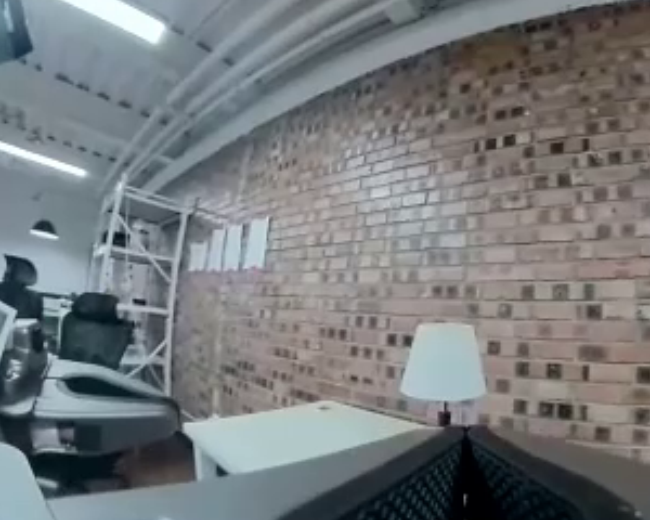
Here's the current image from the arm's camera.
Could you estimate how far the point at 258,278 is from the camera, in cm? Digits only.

193.5

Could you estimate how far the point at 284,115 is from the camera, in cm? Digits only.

215.1

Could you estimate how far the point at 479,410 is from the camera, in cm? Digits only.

88.7

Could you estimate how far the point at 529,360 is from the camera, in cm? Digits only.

79.6

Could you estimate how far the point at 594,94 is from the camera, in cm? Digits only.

75.6

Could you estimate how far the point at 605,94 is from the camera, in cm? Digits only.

72.8

